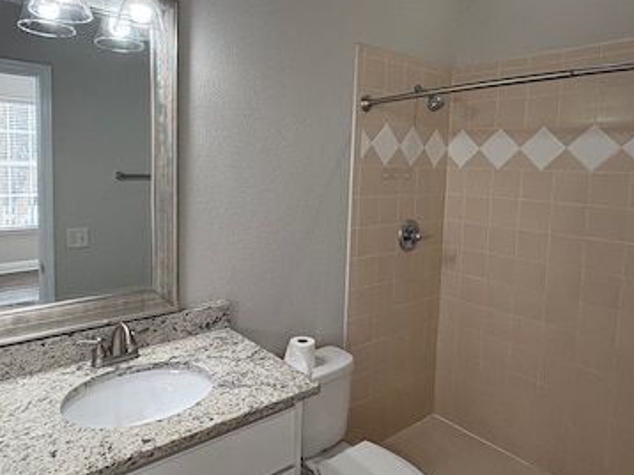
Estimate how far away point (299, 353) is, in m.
1.484
